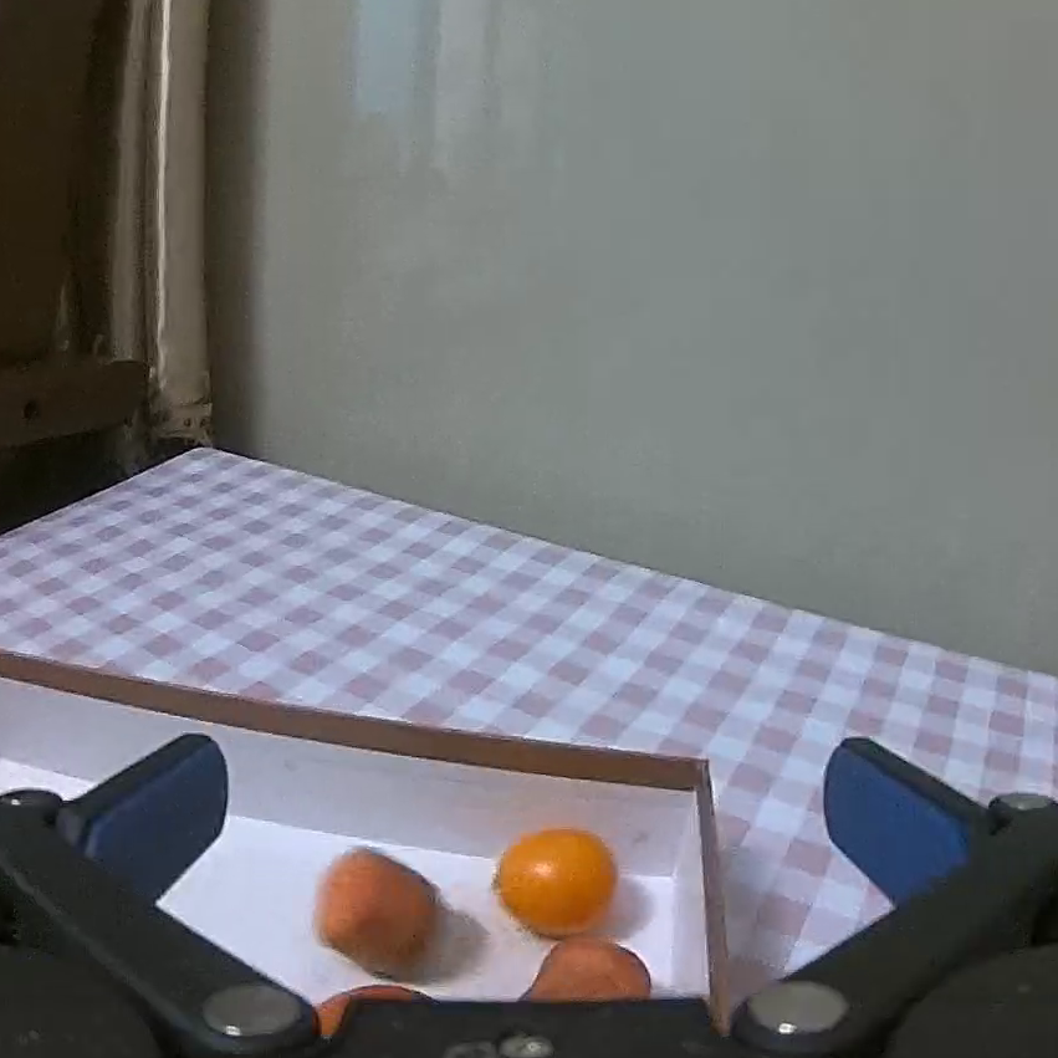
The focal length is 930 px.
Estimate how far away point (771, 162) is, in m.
0.43
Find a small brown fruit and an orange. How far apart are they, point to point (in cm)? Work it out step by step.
Small brown fruit: at (374, 908), depth: about 21.6 cm
Orange: at (553, 879), depth: about 23.2 cm
Difference across the image: about 4.5 cm
Depth difference = 23.2 - 21.6 = 1.6 cm
Total distance = sqrt(difference across the image^2 + depth difference^2) = sqrt(4.5^2 + 1.6^2) = 4.8 cm
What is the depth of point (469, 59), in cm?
49.1
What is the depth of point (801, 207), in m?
0.43
